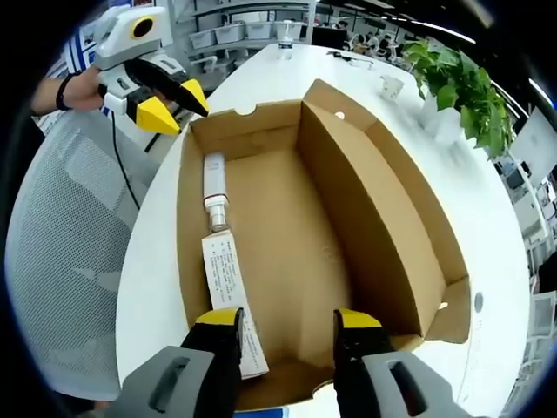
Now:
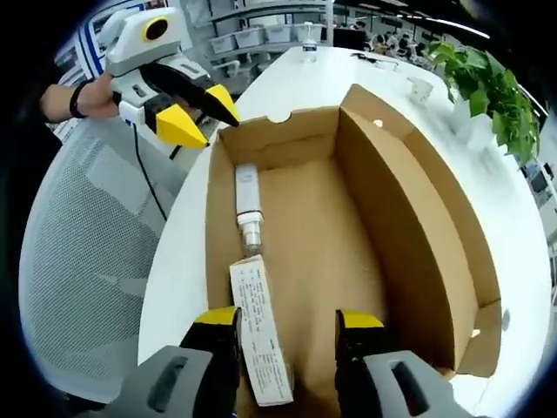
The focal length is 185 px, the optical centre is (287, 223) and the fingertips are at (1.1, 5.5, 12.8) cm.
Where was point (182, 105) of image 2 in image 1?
[160, 98]
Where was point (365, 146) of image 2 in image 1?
[324, 136]
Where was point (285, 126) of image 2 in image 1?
[250, 118]
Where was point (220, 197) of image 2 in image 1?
[189, 183]
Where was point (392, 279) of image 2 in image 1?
[354, 260]
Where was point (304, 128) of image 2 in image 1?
[268, 120]
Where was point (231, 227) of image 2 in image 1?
[199, 210]
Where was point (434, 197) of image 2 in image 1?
[395, 183]
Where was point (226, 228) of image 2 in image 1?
[194, 209]
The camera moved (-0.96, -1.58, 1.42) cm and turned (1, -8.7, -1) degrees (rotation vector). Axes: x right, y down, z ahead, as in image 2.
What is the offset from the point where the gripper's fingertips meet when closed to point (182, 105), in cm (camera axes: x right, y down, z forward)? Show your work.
Same point in image 1: (160, 98)
Lens distortion: too large to triangulate
Depth ≈ 13.7 cm
Right of the camera ≈ -10.7 cm
Down from the camera ≈ -12.0 cm
From the fingertips = (right, down, depth) − fingertips = (-10.7, -12.0, 13.7) − (1.1, 5.5, 12.8) = (-11.8, -17.5, 0.9) cm
Is that point where the fingertips would close? no
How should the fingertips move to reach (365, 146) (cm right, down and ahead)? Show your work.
Same point in image 1: (324, 136)
Lens distortion: too large to triangulate
Depth ≈ 16.5 cm
Right of the camera ≈ 8.1 cm
Down from the camera ≈ -7.9 cm
From the fingertips = (right, down, depth) − fingertips = (8.1, -7.9, 16.5) − (1.1, 5.5, 12.8) = (7.0, -13.4, 3.7) cm
Is that point where the fingertips would close? no
